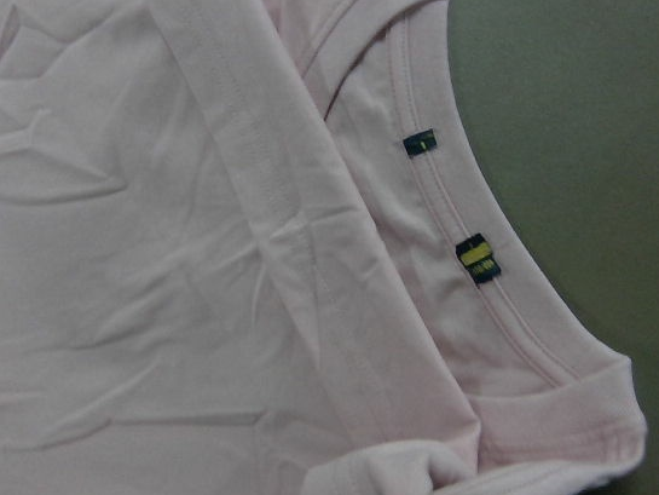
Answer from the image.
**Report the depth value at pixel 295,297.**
about 22.9 cm

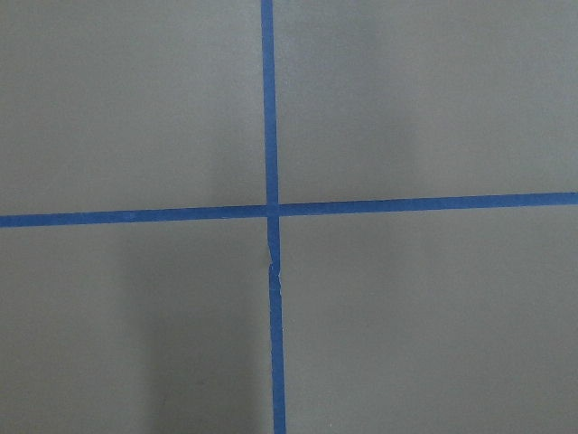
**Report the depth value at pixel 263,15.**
about 35.9 cm

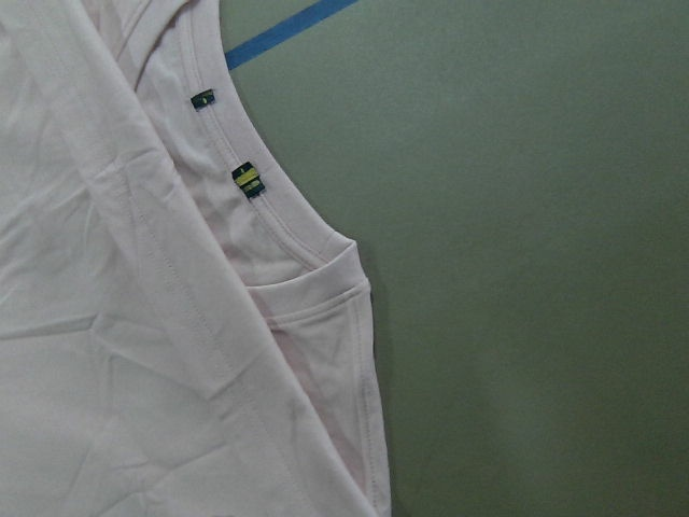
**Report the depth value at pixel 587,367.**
about 22.7 cm

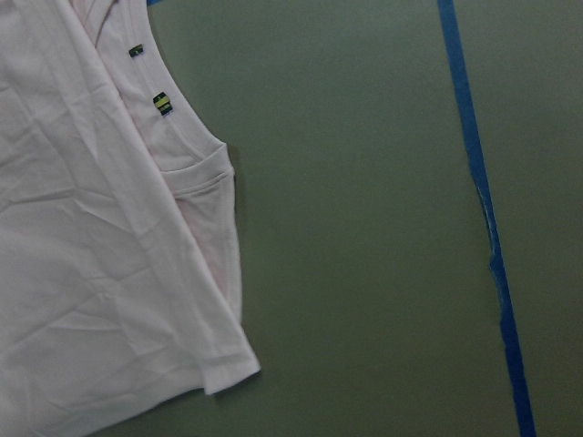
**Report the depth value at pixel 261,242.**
about 32.7 cm

